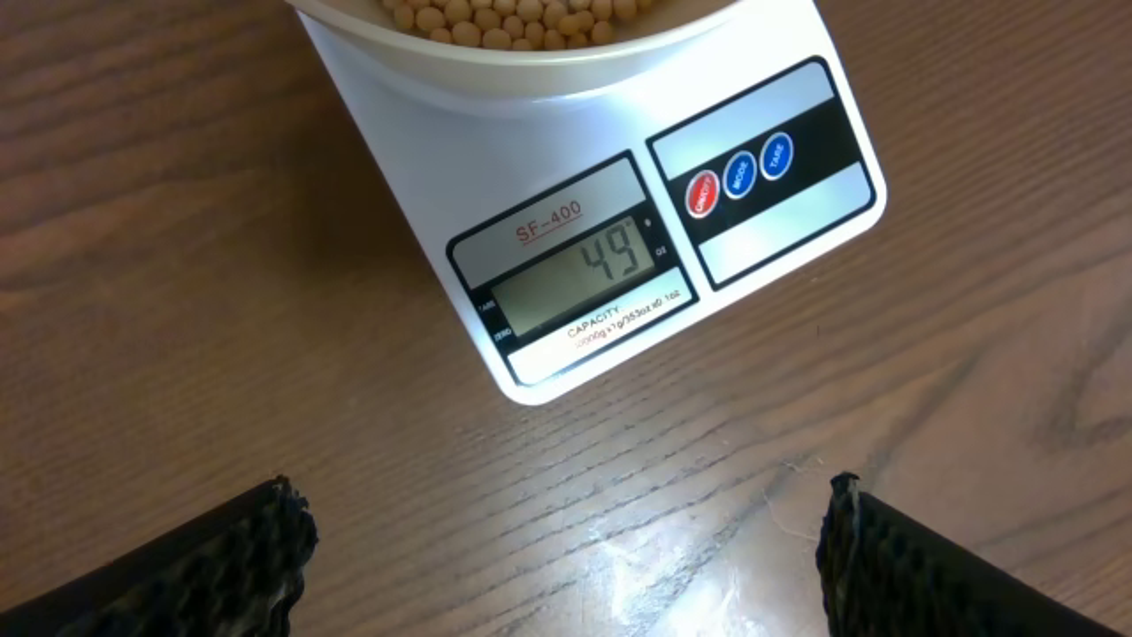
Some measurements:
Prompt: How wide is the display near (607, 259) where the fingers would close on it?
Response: Close to 0.7 in.

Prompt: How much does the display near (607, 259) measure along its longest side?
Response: Maybe 2.0 in.

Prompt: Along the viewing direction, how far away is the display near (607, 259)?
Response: The camera is 7.4 in from the display near (607, 259).

